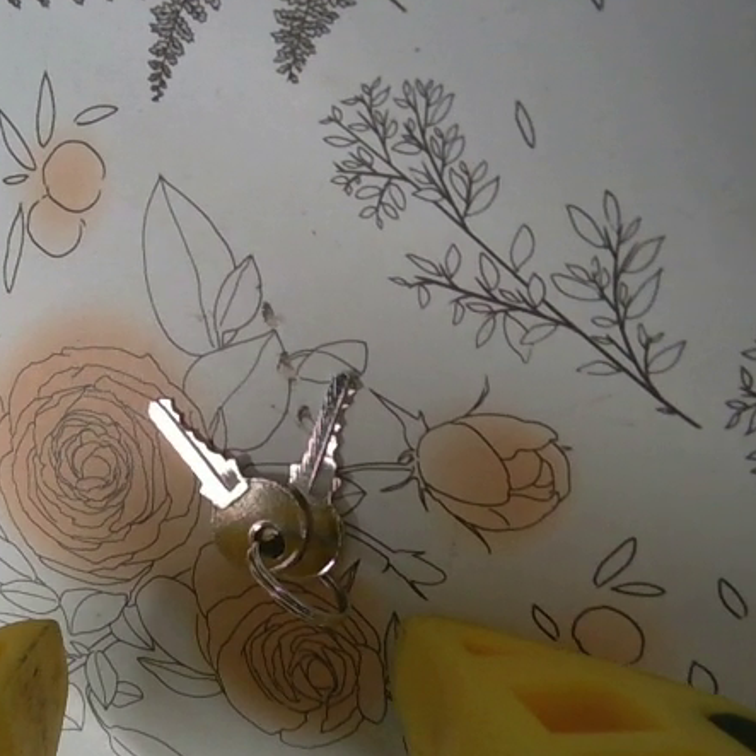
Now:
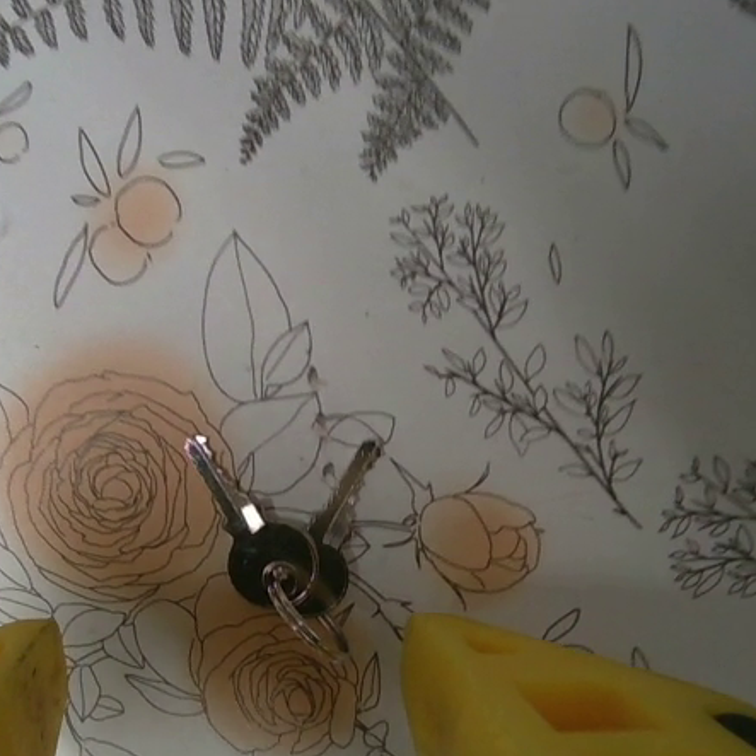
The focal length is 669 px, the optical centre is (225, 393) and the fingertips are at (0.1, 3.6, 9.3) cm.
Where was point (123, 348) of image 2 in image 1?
[76, 321]
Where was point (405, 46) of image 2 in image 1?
out of view
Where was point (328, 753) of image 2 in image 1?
[361, 729]
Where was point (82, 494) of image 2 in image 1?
[65, 476]
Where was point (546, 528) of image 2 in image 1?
[574, 444]
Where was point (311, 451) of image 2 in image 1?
[281, 396]
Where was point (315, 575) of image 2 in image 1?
[305, 534]
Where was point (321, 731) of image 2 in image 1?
[349, 705]
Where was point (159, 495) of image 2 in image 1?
[136, 467]
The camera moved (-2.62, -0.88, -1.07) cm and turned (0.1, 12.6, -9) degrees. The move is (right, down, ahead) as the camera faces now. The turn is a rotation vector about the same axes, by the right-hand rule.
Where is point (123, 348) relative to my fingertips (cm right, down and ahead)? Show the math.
In image 1: (76, 321)
Lens distortion: small
Without the rotation = (76, 321) rotated by (-0.1, -12.6, 9) degrees = (-74, 280)
Disparity in x = -74 - 123 = -197 px
Pixels from centre = -74 - 225 = -299 px
Depth = (focal length · move right - pixels from centre · move ahead) / disparity = (669 · (-2.62) - (-299) · (-1.07)) / (-197) = (-1752.78 - 319.93) / (-197) = -2072.71 / (-197) = 10.5 cm
Right of the camera = (x - centre x) · depth / focal length = (123 - 225) · 10.5 / 669 = -1.6 cm
Down from the camera = (y - centre y) · depth / focal length = (348 - 393) · 10.5 / 669 = -0.7 cm
From the fingertips = (right, down, depth) - fingertips = (-1.6, -0.7, 10.5) - (0.1, 3.6, 9.3) = (-1.7, -4.3, 1.2) cm
Would the fingertips close on that exact spot? no
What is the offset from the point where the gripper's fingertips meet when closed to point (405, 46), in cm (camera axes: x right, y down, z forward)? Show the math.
In image 1: out of view, so can't triangulate
Depth ≈ 9.8 cm
Right of the camera = (x - centre x) · depth / focal length = (405 - 225) · 9.8 / 669 = 2.6 cm
Down from the camera = (y - centre y) · depth / focal length = (46 - 393) · 9.8 / 669 = -5.1 cm
From the fingertips = (right, down, depth) - fingertips = (2.6, -5.1, 9.8) - (0.1, 3.6, 9.3) = (2.5, -8.7, 0.5) cm
Would the fingertips close on that exact spot? no
